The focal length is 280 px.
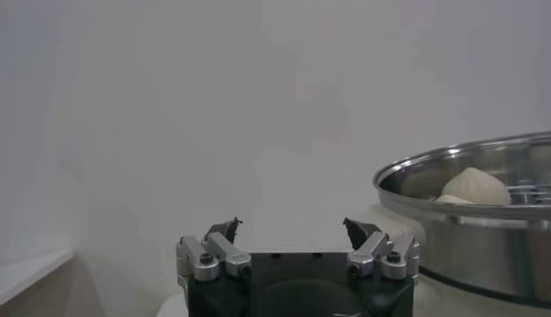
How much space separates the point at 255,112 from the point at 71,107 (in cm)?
39.0

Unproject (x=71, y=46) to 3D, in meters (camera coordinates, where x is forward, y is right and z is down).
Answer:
(0.579, -0.424, -0.233)

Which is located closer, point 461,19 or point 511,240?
point 511,240

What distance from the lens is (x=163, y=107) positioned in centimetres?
61.2

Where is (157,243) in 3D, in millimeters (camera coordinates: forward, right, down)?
(652, -277, 193)

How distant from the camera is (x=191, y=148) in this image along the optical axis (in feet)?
2.06

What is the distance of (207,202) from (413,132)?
511 millimetres

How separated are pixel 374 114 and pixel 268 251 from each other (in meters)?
0.40

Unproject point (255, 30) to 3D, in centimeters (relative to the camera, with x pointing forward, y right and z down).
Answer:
(60.8, -4.7, -27.7)

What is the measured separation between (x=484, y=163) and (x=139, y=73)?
25.58 inches

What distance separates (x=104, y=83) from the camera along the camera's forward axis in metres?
0.59

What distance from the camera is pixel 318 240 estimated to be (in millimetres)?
682

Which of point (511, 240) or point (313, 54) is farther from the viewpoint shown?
point (313, 54)

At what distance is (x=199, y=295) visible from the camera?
136 mm

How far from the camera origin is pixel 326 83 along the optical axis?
25.01 inches

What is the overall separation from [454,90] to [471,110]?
68mm

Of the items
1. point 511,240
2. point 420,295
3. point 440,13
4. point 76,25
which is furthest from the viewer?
point 440,13

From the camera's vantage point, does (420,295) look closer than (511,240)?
No

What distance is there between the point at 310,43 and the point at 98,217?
24.06 inches

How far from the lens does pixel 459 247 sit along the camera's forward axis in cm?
22.4

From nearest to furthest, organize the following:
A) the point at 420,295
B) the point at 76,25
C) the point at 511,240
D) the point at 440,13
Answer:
1. the point at 511,240
2. the point at 420,295
3. the point at 76,25
4. the point at 440,13

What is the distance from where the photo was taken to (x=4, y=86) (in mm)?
577

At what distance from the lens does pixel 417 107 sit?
661 millimetres
